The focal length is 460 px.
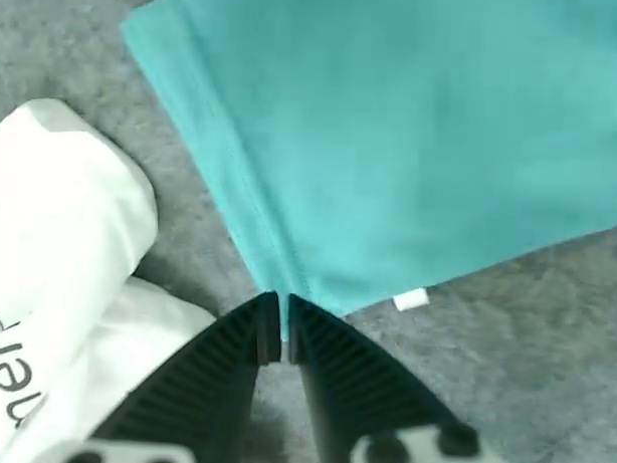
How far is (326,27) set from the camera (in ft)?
0.468

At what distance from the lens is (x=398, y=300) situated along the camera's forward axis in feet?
0.629

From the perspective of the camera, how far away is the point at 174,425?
3.28 inches

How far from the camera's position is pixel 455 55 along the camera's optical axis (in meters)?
0.147

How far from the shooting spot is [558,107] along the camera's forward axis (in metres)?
0.155

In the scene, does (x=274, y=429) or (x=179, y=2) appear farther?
(x=274, y=429)

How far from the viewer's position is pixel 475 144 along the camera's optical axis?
16.2 centimetres

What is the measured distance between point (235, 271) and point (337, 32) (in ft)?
0.323

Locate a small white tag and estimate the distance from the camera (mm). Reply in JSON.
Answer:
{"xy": [412, 300], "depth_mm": 191}

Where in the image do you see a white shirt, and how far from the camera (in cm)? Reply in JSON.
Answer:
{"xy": [74, 238], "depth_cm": 15.3}

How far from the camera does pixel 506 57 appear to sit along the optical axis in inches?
5.79

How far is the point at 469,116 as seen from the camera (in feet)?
0.515

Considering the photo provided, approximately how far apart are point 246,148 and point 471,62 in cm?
8.0

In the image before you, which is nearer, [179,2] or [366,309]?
[179,2]

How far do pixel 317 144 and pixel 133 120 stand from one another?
6.4 centimetres

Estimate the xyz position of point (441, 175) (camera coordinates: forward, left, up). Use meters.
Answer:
(0.167, -0.048, 0.020)

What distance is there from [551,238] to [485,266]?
0.026 m

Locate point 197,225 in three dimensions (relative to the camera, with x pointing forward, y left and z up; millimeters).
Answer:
(177, 43, 2)

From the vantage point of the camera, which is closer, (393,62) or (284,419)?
(393,62)
